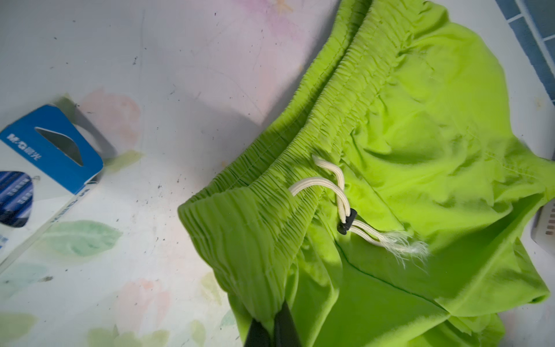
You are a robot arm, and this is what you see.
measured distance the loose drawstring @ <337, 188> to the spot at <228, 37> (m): 0.150
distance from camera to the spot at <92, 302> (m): 0.143
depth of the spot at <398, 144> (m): 0.213
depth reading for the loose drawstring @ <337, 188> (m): 0.160
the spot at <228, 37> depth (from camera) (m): 0.165
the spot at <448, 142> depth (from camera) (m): 0.227
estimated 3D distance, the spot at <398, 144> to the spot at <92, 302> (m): 0.306
